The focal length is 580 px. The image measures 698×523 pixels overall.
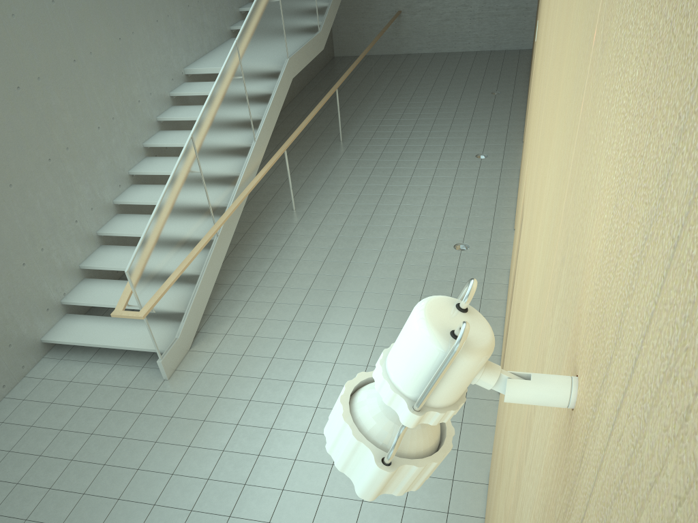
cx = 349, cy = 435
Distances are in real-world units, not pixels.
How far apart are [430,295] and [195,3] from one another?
5.79 m

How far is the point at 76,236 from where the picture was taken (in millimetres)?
6430

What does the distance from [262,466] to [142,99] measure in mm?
5466

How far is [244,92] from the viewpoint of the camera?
6600 mm

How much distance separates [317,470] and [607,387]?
436cm

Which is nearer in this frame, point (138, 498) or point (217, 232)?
point (138, 498)

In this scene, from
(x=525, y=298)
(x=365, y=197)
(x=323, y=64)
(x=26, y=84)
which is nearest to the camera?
(x=525, y=298)

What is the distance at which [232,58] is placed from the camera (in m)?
6.25

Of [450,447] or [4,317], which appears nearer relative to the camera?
[450,447]

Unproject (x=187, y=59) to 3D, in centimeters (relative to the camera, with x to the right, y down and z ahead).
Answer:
(-227, -528, 815)

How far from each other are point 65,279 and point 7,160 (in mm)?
1255

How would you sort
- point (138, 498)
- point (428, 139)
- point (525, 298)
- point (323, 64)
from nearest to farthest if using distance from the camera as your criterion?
point (525, 298) → point (138, 498) → point (428, 139) → point (323, 64)

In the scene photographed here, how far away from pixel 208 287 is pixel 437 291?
250cm

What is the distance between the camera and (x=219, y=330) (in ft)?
20.4

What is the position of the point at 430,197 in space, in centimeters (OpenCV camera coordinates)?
(114, -332, 811)

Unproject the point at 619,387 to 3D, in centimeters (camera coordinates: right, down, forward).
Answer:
(15, -3, 31)

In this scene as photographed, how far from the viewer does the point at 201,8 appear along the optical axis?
8337mm

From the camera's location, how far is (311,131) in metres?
10.5

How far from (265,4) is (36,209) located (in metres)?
3.71

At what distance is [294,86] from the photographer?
12.0 m

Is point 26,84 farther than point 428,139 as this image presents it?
No

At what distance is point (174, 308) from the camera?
568 cm

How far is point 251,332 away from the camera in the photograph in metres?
6.14
